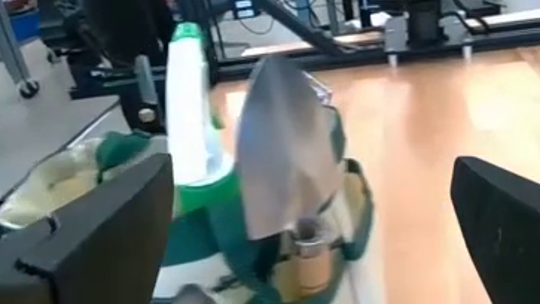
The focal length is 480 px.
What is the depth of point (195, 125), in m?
0.202
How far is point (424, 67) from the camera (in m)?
0.699
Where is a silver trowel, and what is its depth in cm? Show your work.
Pixel: (290, 175)
Edge pixels: (271, 56), (297, 220)
Size in pixels = sqrt((297 - 271)^2 + (220 - 56)^2) = 166 px
Physical size: about 6.7 cm
Distance from the camera = focal length * physical size / size in pixels = 480 * 6.7 / 166 = 19.4 cm
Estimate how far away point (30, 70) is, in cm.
432.8
